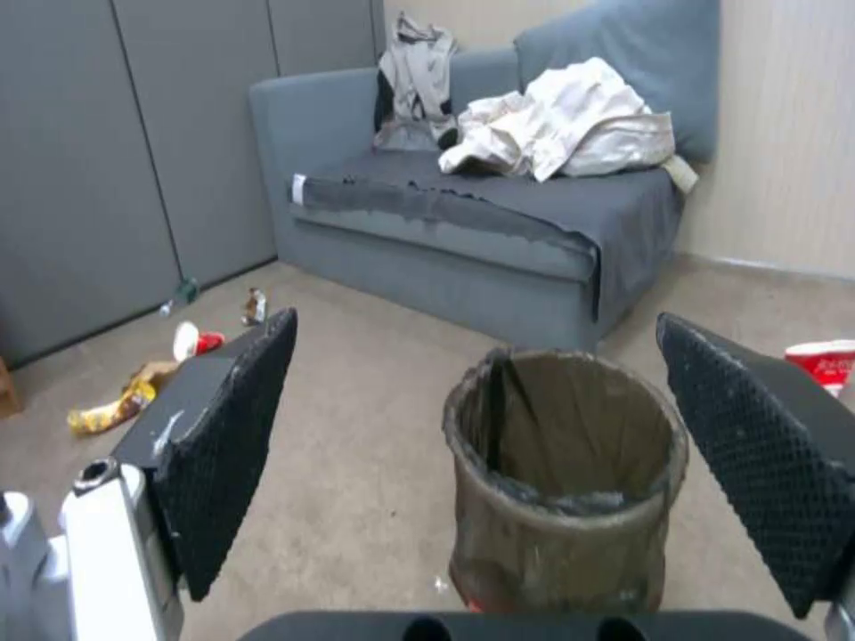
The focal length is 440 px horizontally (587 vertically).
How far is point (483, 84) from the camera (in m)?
1.677
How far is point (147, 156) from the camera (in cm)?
156.3
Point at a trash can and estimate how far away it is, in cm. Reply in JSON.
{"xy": [566, 484], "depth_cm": 63.1}
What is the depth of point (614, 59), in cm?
136.2
